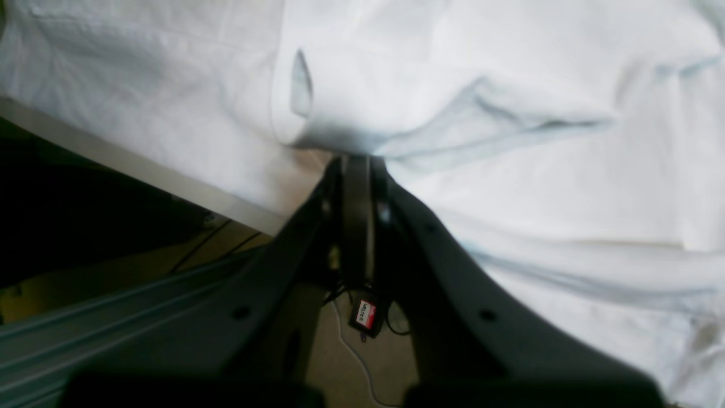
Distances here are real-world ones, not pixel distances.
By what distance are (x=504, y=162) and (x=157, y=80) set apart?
238 millimetres

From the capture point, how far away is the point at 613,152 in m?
0.13

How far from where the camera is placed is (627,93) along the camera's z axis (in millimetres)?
128

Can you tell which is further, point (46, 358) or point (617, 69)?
point (46, 358)

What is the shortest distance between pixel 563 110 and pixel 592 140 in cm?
1.9

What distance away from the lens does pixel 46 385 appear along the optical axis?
0.586ft

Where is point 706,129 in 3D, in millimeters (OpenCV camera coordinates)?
(133, -29, 118)

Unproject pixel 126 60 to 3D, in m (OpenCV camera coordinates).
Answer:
(-0.177, -0.107, 0.230)

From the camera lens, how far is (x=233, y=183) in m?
0.21

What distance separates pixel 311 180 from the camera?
187 millimetres

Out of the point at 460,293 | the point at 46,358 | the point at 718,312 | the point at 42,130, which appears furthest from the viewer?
the point at 42,130

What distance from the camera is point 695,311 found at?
0.418ft

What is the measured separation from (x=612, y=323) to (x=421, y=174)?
0.11 m

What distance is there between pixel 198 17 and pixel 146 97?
7.4cm

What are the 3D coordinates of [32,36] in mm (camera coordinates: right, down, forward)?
(-302, -153, 276)

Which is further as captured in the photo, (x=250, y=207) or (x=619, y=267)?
(x=250, y=207)

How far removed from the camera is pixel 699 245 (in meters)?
0.12

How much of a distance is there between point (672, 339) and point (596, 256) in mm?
48

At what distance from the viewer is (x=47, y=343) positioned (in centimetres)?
19.5

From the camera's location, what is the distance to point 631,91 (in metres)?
0.13

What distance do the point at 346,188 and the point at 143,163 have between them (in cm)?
23.0

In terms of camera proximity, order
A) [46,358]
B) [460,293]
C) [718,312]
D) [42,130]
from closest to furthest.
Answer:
[460,293]
[718,312]
[46,358]
[42,130]

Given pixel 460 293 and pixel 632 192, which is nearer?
pixel 460 293
